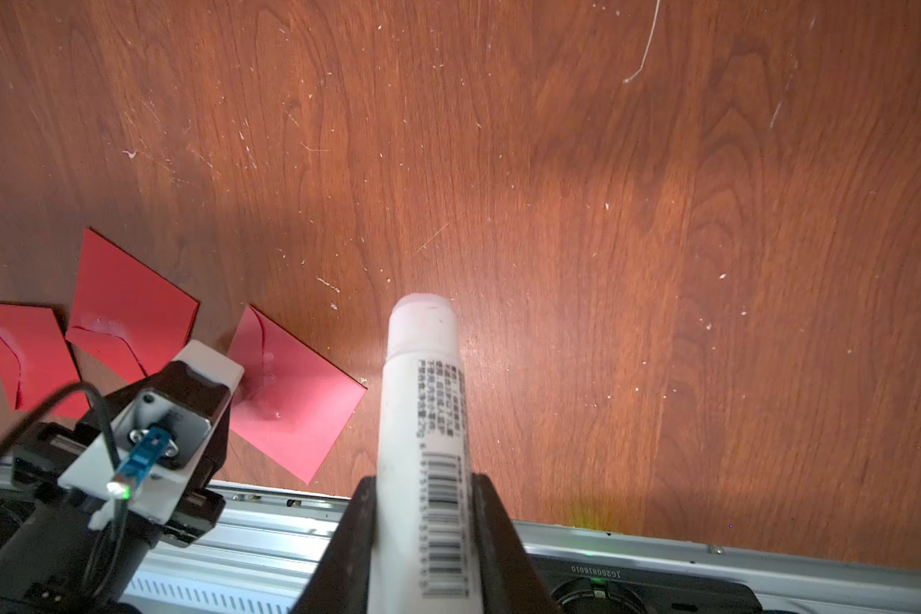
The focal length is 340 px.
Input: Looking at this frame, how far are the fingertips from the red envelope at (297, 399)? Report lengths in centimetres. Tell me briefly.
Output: The separation between the fingertips and the red envelope at (297, 399) measures 20.2 centimetres.
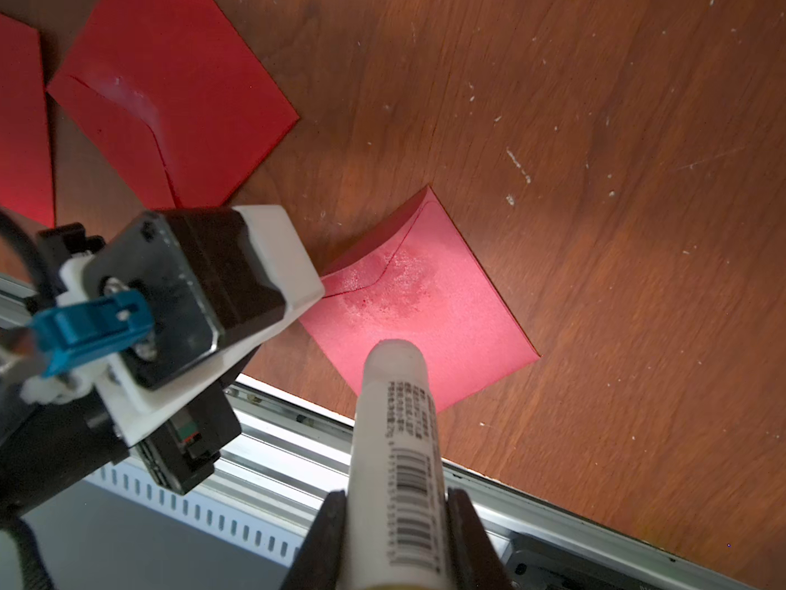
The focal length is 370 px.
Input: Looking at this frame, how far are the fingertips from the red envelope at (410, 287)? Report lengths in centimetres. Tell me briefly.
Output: The separation between the fingertips and the red envelope at (410, 287) measures 12.7 centimetres.
